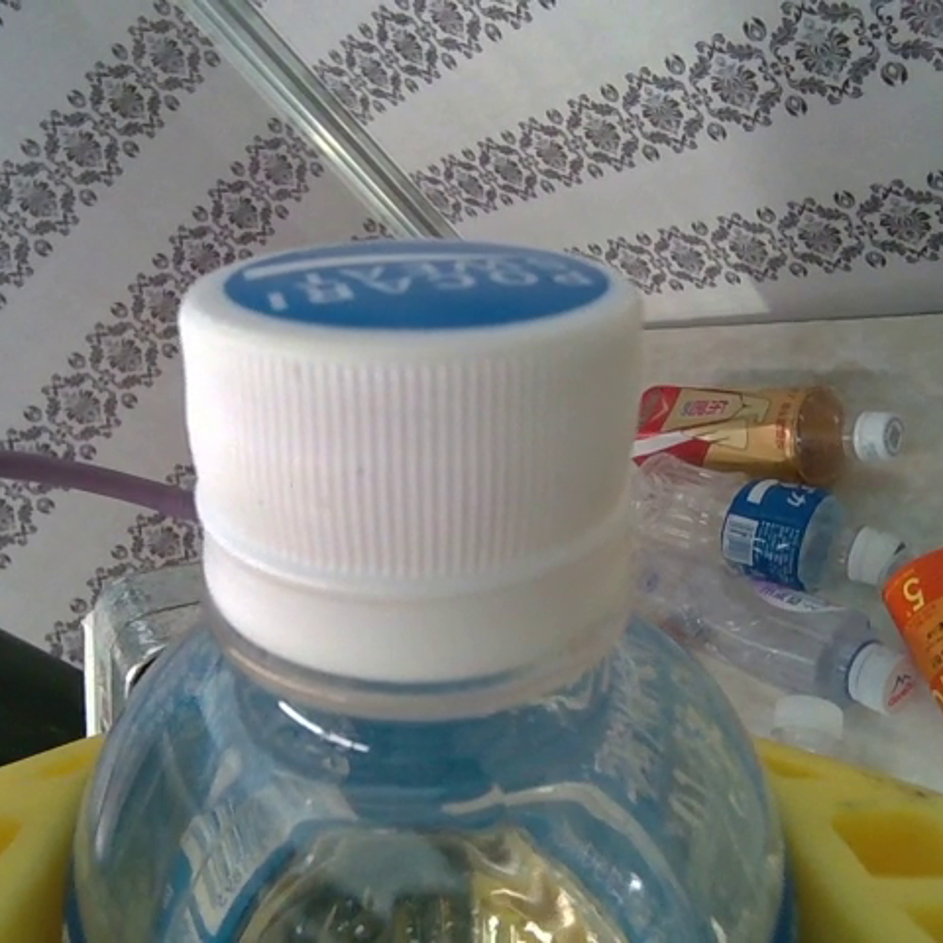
The white cap at (x=881, y=676) measures 3.0 centimetres across.
